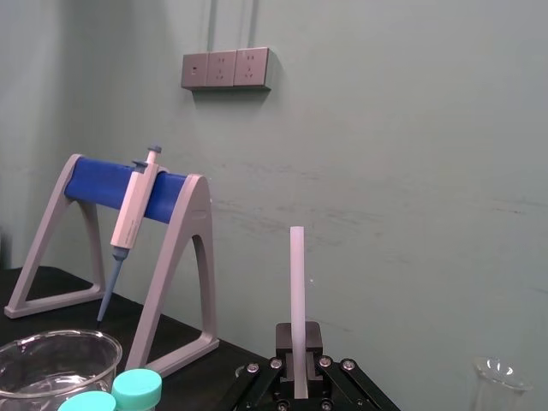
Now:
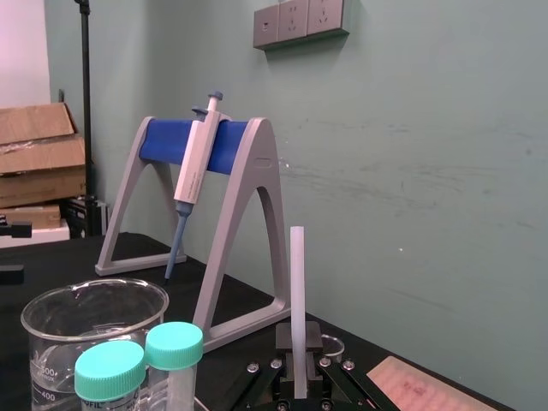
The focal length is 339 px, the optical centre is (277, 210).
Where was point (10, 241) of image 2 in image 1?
out of view
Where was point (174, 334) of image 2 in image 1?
[136, 380]
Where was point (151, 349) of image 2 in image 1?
[120, 396]
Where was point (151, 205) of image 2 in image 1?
[56, 230]
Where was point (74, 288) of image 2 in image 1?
[22, 342]
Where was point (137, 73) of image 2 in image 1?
[46, 89]
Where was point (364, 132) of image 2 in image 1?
[281, 176]
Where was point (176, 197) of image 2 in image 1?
[113, 242]
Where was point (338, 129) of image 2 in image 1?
[259, 172]
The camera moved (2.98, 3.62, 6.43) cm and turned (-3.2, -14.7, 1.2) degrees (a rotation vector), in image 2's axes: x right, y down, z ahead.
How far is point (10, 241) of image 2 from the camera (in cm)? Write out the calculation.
Same point in image 1: out of view, so can't triangulate
Depth by eye ≈ 146.1 cm
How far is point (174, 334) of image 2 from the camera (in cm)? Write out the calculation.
Same point in image 1: (136, 380)
Lens distortion: small
Without the rotation = (136, 380) rotated by (3.2, 14.7, -1.2) degrees = (235, 348)
Parallax in x = 235 - 174 = 61 px
Pixels from centre = 235 - 277 = -42 px
Depth = (focal length · move right - pixels from centre · move ahead) / parallax = (339 · 2.98 - (-42) · 6.43) / 61 = (1010.22 - (-270.06)) / 61 = 1280.28 / 61 = 21.0 cm
